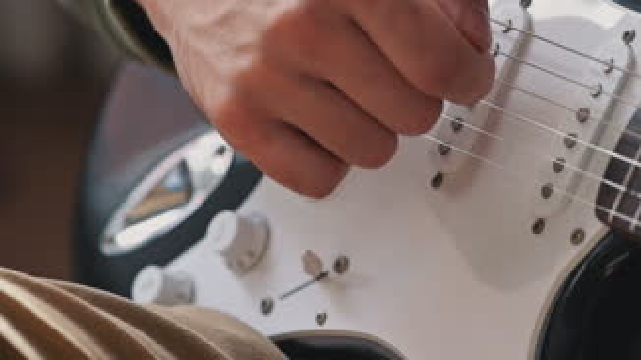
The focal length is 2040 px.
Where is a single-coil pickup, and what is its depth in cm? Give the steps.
Pixel: (581, 128)
Opposite edges: (541, 217), (618, 40)
Size in the image = √((618 - 541)² + (217 - 40)²) = 193 px
Actual size ≈ 7.6 cm
Distance from the camera = focal length × actual size / size in the image = 2040 × 7.6 / 193 = 80.3 cm
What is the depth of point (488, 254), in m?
0.83
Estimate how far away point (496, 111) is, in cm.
83.6
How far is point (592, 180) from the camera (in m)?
0.79
